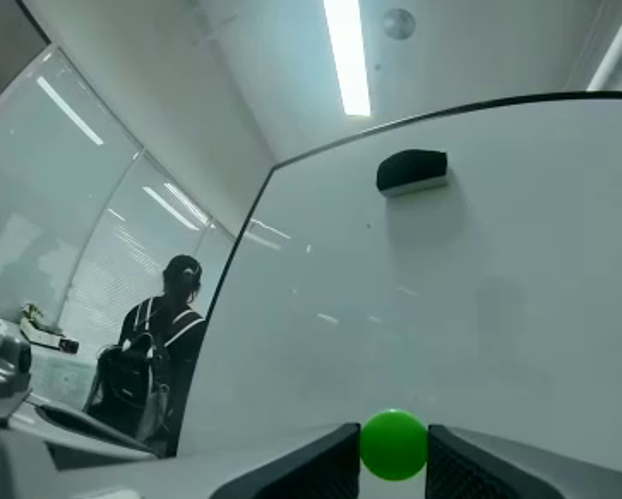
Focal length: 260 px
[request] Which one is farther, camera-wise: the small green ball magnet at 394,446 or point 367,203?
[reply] point 367,203
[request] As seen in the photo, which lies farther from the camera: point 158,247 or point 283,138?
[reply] point 283,138
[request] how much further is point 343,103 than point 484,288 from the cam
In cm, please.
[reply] 154.4 cm
